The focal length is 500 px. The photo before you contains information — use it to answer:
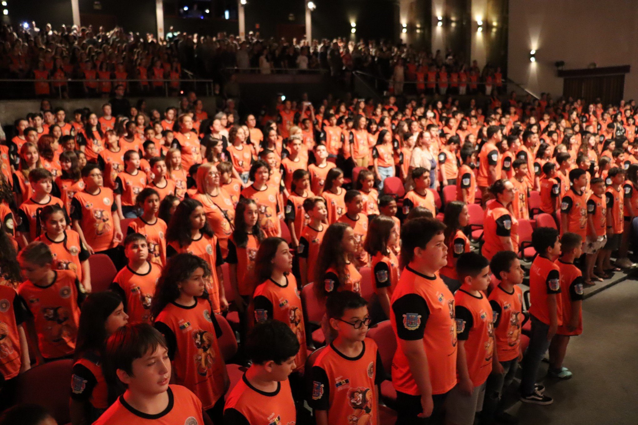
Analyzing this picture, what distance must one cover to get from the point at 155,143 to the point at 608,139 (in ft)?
27.9

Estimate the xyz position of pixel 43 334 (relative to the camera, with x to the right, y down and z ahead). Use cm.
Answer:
(-182, 80, 330)

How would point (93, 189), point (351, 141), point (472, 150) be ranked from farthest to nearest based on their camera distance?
1. point (351, 141)
2. point (472, 150)
3. point (93, 189)

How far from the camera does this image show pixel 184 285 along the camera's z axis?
281 centimetres

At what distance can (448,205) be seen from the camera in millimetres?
4449

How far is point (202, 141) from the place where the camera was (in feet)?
27.0

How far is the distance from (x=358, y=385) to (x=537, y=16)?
20.8 meters

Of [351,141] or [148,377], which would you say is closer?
[148,377]

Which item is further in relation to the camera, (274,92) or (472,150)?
(274,92)

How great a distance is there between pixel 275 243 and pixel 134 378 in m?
1.42

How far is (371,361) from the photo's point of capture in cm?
264

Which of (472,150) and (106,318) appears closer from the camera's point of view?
(106,318)

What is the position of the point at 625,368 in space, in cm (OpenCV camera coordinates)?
(266, 135, 434)

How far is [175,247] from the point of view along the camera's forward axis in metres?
4.02

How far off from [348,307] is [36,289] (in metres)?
2.09

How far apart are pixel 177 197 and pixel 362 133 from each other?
4852 mm

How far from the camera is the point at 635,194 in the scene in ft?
22.8

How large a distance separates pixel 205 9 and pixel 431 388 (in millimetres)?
23993

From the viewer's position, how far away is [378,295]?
3.76 meters

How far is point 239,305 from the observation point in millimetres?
4055

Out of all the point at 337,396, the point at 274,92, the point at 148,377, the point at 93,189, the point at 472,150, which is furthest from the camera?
the point at 274,92

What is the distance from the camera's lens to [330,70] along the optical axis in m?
16.6

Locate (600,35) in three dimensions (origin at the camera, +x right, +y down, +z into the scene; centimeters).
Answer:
(1004, -633, 1789)
